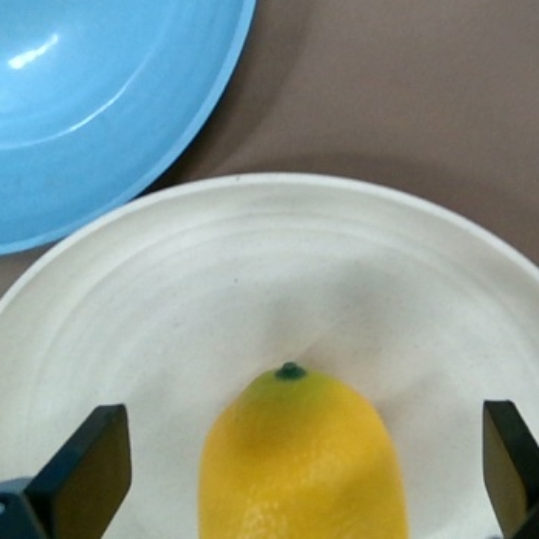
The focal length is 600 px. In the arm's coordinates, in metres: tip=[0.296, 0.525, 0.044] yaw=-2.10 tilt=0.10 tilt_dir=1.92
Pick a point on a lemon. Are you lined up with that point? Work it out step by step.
Lemon: pixel (299, 482)
Going straight down, the gripper lands at: (309, 402)
Offset right in the image ≈ -0.001 m
Offset up in the image ≈ -0.014 m
Image right, in the arm's axes = (cos(yaw), sin(yaw)) = (cos(-2.10), sin(-2.10)) = (-0.505, -0.863)
Image up, in the arm's axes = (-sin(yaw), cos(yaw)) = (0.863, -0.505)
Move = offset right × image right + offset up × image up = -0.001 × (-0.505, -0.863) + (-0.014) × (0.863, -0.505) = (-0.012, 0.008) m
Goal = tip + move = (0.296, 0.525) + (-0.012, 0.008) = (0.284, 0.533) m
Distance to move = √((-0.012)² + 0.008²) = 0.014 m
Lined up (within 0.02 m)? 0.014 < 0.02, so yes
